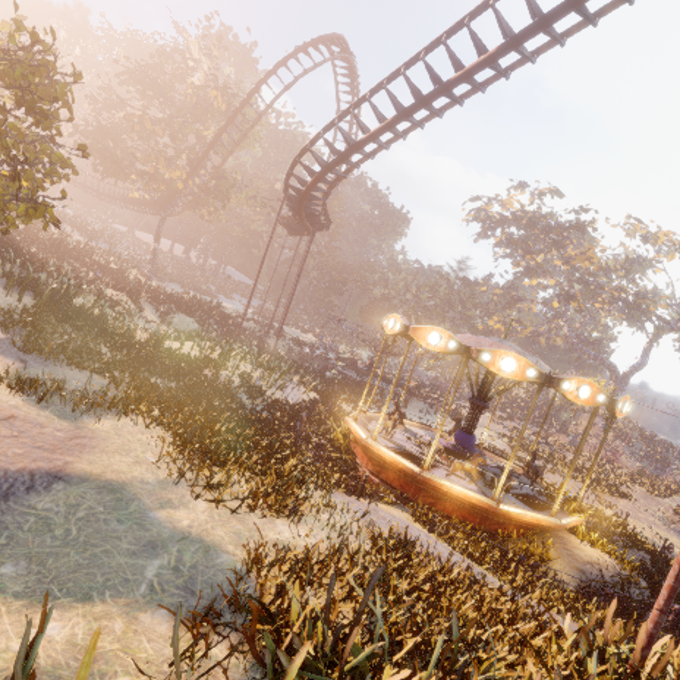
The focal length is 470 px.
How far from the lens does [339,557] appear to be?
21.9 ft

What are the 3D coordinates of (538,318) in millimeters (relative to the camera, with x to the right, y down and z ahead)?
(32397, -3357, 78268)

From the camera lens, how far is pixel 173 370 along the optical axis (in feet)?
52.3

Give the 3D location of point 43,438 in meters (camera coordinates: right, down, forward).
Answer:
(-4.63, 1.55, 7.11)

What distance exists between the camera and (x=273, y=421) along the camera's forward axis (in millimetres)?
17555

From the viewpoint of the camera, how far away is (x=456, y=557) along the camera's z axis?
9.31m

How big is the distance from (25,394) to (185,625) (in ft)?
19.0

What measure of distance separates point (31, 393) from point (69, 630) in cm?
598

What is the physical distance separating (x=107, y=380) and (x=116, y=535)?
6641 mm

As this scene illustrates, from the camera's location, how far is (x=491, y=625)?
6349 millimetres

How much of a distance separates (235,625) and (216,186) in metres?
42.2

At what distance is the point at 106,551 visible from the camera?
515 centimetres

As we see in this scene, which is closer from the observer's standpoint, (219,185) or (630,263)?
(219,185)

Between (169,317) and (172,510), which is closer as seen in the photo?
(172,510)

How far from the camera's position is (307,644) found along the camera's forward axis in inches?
150

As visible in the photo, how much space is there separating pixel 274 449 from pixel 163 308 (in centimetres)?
2320

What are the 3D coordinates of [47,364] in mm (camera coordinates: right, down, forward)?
(-6734, 568, 10525)

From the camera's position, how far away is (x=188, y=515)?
6502 mm

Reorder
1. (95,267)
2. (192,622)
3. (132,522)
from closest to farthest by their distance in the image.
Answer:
1. (192,622)
2. (132,522)
3. (95,267)

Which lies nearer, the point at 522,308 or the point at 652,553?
the point at 652,553

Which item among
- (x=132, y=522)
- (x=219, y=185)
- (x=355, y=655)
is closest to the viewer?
(x=355, y=655)

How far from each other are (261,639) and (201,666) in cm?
88

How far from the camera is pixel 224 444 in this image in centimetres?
917
